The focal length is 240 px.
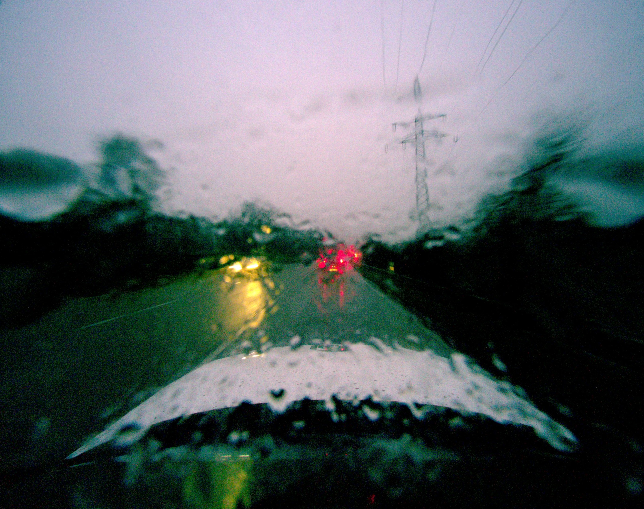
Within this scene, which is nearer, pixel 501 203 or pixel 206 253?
pixel 501 203

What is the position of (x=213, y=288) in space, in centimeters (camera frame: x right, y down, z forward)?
(-534, 166, 1141)

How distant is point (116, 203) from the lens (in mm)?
15619

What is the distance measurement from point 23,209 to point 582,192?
120ft

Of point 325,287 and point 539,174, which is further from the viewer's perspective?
point 325,287

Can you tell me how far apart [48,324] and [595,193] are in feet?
46.6

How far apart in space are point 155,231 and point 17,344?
52.4 feet

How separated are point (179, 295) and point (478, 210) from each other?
43.3 ft

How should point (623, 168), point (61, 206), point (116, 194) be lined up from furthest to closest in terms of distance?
1. point (61, 206)
2. point (116, 194)
3. point (623, 168)

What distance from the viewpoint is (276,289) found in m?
10.7

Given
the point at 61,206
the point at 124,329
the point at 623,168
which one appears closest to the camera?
the point at 124,329

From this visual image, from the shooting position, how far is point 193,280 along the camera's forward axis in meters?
16.0

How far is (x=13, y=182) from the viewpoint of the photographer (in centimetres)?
1944

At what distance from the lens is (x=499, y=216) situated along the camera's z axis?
9.16 metres

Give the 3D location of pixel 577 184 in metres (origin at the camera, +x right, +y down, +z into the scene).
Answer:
(7.12, -1.92, 6.83)

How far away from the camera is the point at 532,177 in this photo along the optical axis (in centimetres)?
736

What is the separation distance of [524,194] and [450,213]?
162 inches

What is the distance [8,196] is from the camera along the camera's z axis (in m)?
18.5

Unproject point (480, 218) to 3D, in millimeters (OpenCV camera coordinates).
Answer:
(6443, -1427, 10074)

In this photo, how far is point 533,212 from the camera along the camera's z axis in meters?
7.74

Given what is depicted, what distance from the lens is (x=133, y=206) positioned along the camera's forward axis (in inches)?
633

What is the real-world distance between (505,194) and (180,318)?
11.0 m

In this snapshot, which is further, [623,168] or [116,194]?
[116,194]
